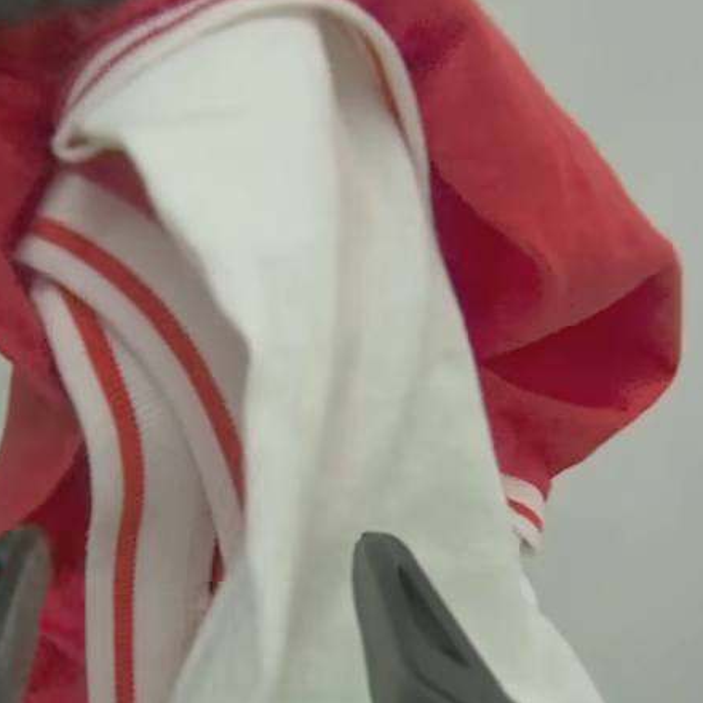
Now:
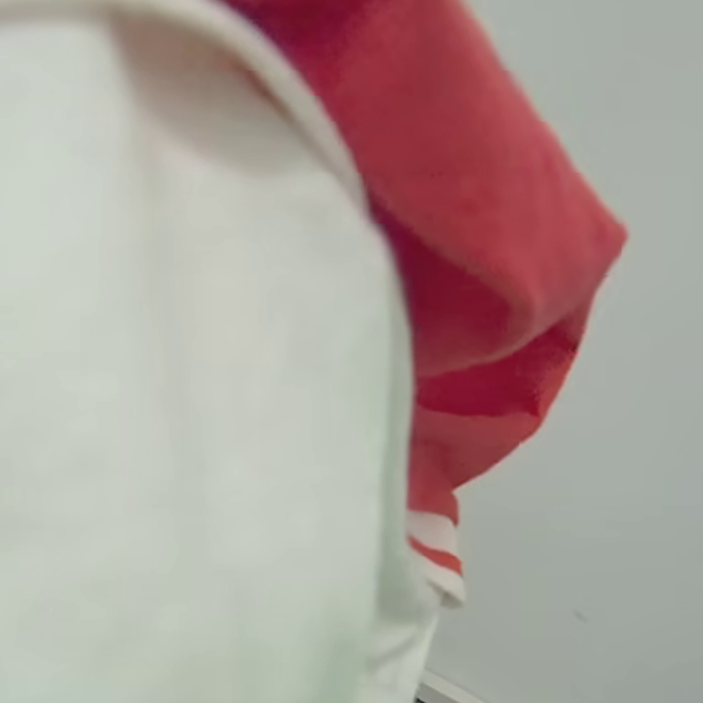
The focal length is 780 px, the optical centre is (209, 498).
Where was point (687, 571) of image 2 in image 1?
[636, 643]
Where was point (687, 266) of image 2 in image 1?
hidden
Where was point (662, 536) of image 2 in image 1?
[610, 612]
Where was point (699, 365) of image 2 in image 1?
[625, 458]
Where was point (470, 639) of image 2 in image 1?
out of view
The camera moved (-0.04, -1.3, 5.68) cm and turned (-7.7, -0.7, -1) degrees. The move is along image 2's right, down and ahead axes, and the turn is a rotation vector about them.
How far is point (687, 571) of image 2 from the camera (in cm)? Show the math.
In image 1: (636, 643)
Lens distortion: too large to triangulate
Estimated depth ≈ 51.7 cm
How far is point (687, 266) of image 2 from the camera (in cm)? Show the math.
In image 1: hidden, so can't triangulate
Estimated depth ≈ 44.1 cm
